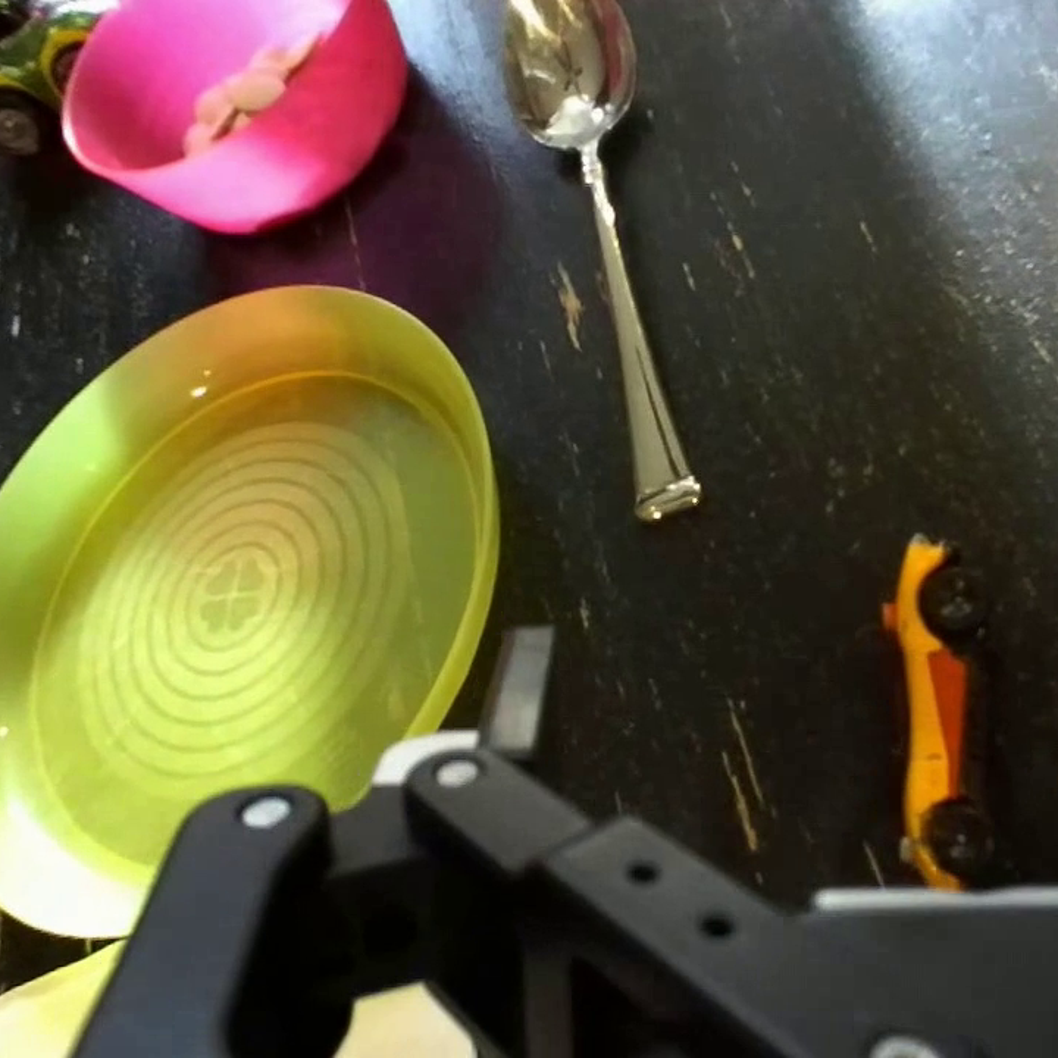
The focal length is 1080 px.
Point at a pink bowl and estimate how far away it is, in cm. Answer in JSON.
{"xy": [168, 46], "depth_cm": 39.7}
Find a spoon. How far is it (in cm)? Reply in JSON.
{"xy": [573, 108], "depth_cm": 32.4}
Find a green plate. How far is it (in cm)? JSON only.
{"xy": [221, 592], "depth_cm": 31.8}
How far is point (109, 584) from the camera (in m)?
0.34
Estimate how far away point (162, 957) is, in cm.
8.9
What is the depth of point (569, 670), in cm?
26.7
